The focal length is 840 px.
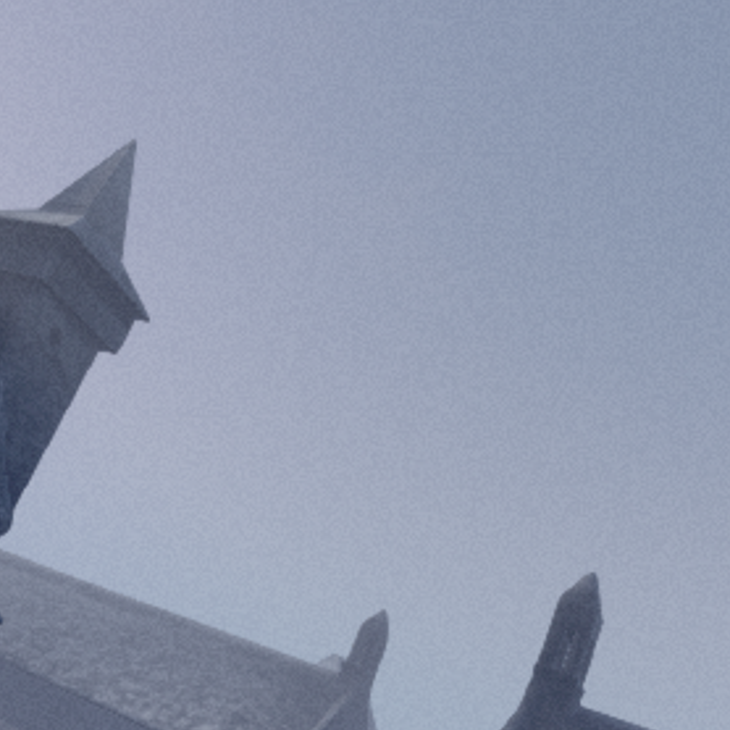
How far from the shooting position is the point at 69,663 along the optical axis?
4305 centimetres

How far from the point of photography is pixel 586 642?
2451 centimetres

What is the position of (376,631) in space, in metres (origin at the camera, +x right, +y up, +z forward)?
(0.59, -14.48, 43.41)

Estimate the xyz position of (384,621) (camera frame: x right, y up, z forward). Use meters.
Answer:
(1.02, -14.13, 44.18)

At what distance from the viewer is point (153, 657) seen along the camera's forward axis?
144ft

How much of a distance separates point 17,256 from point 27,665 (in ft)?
91.0

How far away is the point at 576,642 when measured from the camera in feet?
80.7

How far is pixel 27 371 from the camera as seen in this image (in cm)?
2411

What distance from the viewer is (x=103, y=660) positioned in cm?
4349

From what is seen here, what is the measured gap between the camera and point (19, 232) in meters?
25.1

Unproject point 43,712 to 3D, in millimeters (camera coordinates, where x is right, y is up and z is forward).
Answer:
(-16976, -18299, 40625)

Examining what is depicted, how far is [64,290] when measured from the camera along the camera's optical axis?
2451 cm

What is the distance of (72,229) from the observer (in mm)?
24169
